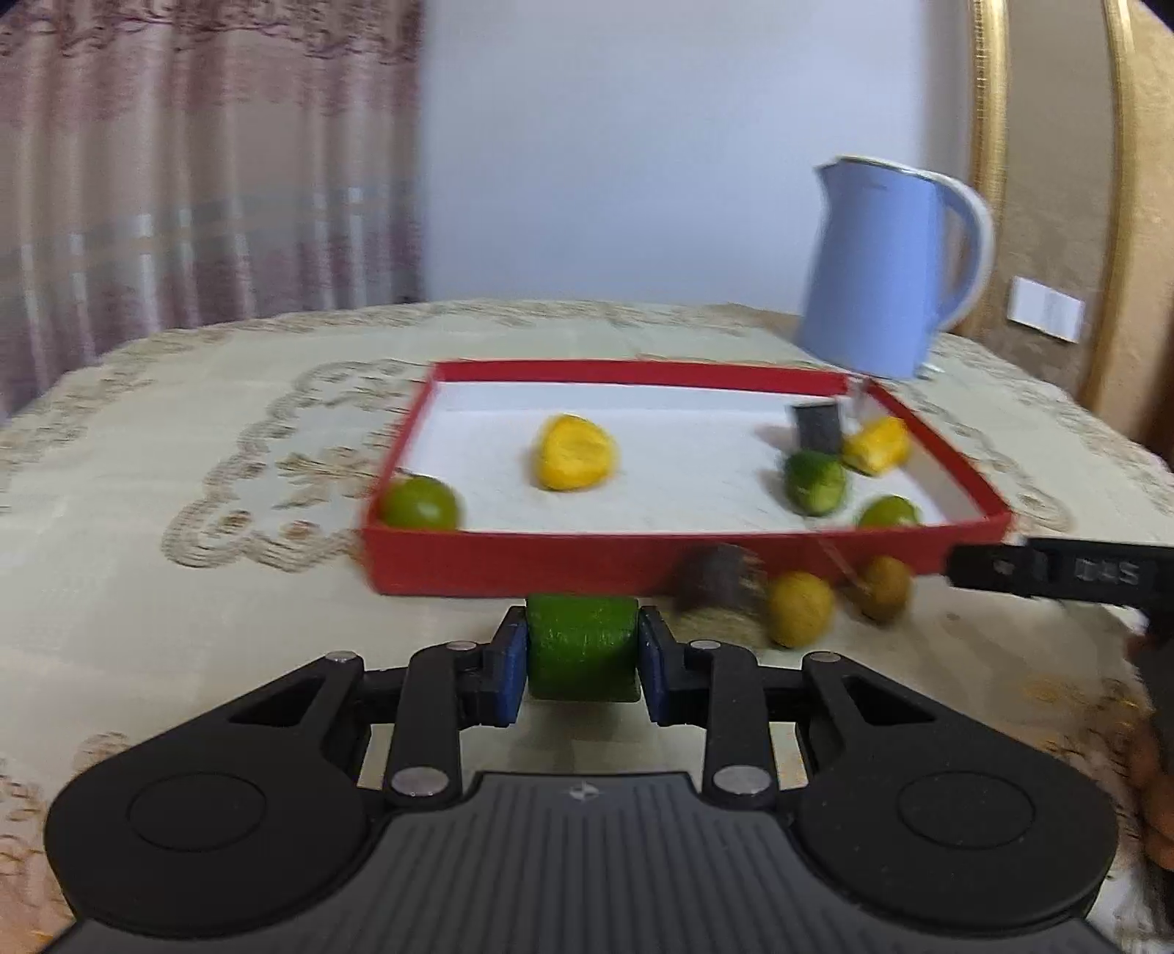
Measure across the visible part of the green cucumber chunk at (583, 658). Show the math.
True size ≈ 2.8 cm
Edges: (583, 596), (583, 702)
Size in pixels = 702 − 596 = 106 px
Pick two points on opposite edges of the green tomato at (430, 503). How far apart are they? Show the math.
True size ≈ 3.3 cm
Edges: (381, 500), (461, 506)
Size in pixels = √((461 − 381)² + (506 − 500)²) = 80 px
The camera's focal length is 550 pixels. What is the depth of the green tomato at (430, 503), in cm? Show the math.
Depth = focal length × true size / size in pixels = 550 × 3.3 / 80 = 22.7 cm
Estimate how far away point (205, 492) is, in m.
0.263
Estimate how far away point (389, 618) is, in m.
0.198
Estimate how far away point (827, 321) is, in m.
0.525
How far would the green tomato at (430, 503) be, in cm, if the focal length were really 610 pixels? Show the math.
Depth = focal length × true size / size in pixels = 610 × 3.3 / 80 = 25.2 cm
